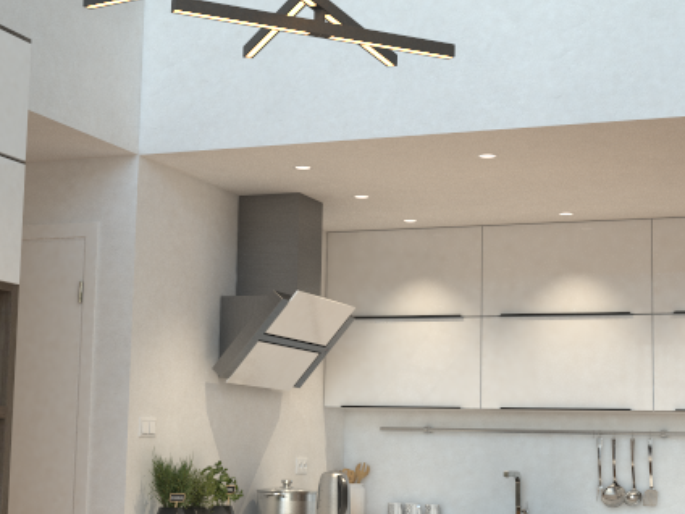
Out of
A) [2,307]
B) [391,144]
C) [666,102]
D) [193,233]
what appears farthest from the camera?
[193,233]

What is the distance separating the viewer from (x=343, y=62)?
5586 millimetres

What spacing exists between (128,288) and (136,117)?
706 millimetres

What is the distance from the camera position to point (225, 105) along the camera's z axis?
18.9 ft

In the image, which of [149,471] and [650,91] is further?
[149,471]

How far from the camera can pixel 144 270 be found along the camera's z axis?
5881 mm

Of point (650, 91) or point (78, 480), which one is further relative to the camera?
point (78, 480)

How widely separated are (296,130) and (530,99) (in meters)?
0.93

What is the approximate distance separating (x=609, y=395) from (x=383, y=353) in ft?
3.94

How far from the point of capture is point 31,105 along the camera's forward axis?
514 centimetres

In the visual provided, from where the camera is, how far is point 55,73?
17.4 ft

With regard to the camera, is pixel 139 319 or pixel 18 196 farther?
pixel 139 319

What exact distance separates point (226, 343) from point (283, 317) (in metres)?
0.30

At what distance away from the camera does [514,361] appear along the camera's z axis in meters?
7.31

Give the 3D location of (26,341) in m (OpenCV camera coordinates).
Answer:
(-1.32, 0.36, 5.94)

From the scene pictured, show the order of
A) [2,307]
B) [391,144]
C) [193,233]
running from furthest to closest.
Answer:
[193,233] > [391,144] > [2,307]

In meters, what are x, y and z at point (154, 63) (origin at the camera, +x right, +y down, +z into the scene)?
(-0.78, -0.80, 5.90)

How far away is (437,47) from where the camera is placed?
9.42 feet

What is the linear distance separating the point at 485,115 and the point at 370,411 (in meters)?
2.92

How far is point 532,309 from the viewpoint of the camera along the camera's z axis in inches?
288

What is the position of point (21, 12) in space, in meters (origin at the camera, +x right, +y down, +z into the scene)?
(-1.15, -0.88, 5.10)

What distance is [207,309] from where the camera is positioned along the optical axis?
6408mm

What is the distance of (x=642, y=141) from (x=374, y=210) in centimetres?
190
